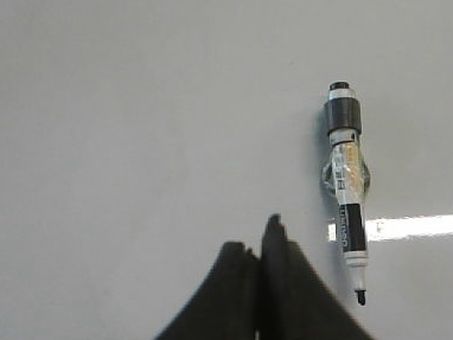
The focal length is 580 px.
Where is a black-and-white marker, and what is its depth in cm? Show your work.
Position in the image: (345, 190)
Edges: (346, 82), (346, 263)
Size in the image = 263 - 82 = 181 px
Real size ~ 11.5 cm
Distance from the camera = focal length * real size / size in the image = 580 * 11.5 / 181 = 36.9 cm
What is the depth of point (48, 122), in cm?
40.0
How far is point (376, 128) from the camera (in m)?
0.388
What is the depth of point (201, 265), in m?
0.376
